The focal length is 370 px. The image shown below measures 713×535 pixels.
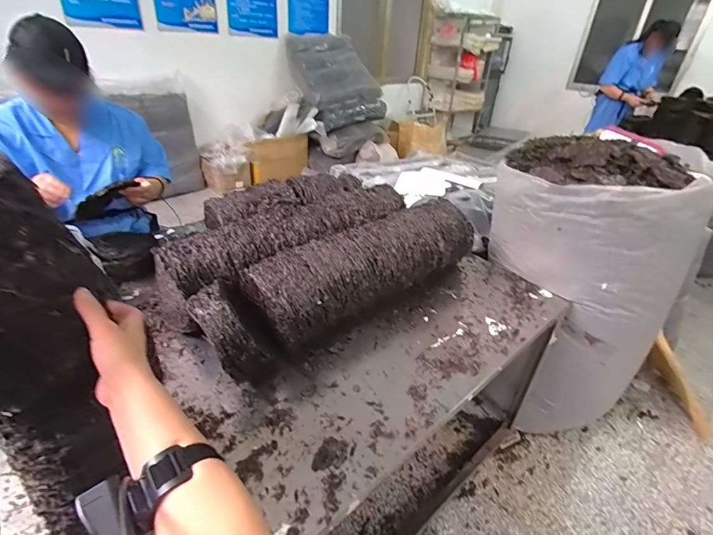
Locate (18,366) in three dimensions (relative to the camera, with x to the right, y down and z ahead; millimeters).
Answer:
(-359, 105, 395)

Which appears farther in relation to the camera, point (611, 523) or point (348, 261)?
point (611, 523)

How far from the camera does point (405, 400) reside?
787 millimetres

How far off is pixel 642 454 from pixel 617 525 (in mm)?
354

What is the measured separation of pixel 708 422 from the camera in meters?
1.55

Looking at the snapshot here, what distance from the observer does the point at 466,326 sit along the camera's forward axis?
1004mm

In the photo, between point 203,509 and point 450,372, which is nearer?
point 203,509

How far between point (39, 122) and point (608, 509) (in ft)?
6.92

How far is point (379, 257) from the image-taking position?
0.94 metres

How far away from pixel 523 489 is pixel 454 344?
762 millimetres

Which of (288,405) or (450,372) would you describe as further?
(450,372)

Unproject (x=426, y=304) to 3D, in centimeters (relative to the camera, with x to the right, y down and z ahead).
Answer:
(19.8, 10.6, 106.4)

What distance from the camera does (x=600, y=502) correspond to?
1.28 meters

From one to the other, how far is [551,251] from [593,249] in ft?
0.35

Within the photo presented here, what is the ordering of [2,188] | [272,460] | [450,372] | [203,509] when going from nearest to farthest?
[203,509], [2,188], [272,460], [450,372]

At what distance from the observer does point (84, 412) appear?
1.543 ft

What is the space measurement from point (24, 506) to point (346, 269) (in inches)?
26.68

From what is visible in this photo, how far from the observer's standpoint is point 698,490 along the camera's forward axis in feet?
4.35

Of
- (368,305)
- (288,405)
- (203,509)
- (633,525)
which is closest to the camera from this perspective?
(203,509)

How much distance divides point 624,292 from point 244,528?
1.14 metres

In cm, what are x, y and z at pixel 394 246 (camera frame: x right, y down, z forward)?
(10.1, -5.4, 97.7)

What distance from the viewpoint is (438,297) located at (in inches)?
43.11

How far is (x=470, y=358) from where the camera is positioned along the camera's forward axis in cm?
90.4
